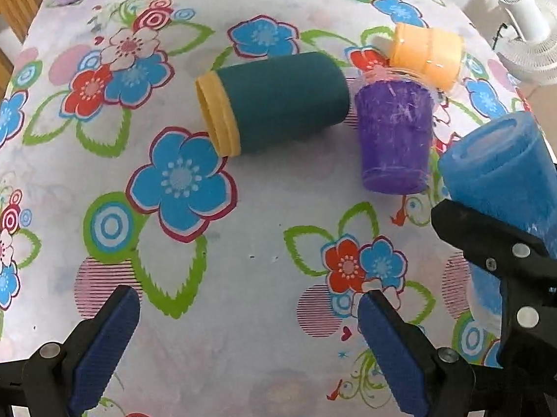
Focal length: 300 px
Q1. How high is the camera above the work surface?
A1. 21.3 cm

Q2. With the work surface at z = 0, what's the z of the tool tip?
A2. 7.8 cm

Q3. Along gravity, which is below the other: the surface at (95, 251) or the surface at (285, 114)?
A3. The surface at (95, 251)

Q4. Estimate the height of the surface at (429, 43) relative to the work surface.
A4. 5.4 cm

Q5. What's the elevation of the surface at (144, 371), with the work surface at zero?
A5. 0.0 cm

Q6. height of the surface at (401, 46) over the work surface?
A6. 4.0 cm

